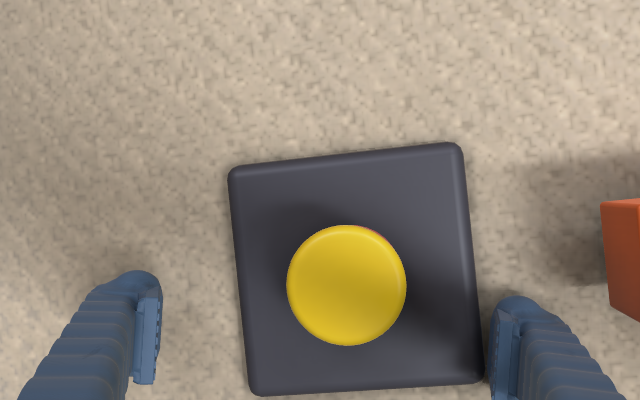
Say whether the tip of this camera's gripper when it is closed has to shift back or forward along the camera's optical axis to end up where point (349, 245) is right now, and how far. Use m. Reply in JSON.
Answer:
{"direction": "back", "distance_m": 0.040}

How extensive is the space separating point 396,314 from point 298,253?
0.049 m

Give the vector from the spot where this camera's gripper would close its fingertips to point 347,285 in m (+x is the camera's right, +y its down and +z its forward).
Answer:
(0.009, -0.028, -0.040)

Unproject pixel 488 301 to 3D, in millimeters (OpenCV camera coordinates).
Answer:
(84, 50, 298)

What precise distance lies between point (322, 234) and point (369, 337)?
48 mm

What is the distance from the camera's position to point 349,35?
30.5 centimetres

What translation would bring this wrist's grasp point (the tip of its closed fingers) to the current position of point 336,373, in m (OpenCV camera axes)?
(0.006, 0.021, 0.002)

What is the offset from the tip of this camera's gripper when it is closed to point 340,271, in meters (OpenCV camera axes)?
(0.006, -0.034, -0.040)

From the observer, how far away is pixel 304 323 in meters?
0.259

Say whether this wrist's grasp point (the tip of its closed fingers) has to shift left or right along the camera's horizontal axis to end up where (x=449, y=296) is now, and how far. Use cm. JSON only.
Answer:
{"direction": "right", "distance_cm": 6.0}

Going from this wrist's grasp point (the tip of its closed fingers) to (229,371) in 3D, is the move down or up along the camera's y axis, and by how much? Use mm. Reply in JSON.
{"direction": "down", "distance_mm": 25}

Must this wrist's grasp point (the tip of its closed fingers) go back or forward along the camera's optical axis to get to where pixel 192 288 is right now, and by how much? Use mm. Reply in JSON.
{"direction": "forward", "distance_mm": 22}

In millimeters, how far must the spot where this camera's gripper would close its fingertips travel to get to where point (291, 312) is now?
19

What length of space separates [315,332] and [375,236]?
4.9 cm

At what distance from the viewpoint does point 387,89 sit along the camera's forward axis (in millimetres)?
303

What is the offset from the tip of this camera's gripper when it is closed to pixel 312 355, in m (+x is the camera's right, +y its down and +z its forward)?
(-0.006, 0.012, 0.003)

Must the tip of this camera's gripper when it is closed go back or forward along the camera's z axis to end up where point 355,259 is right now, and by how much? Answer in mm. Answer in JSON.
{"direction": "back", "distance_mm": 40}

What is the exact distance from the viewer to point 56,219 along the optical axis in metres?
0.327

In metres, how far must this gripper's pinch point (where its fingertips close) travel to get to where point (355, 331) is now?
0.043

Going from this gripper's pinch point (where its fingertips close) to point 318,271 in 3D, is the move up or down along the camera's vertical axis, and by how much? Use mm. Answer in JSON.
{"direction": "up", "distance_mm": 34}
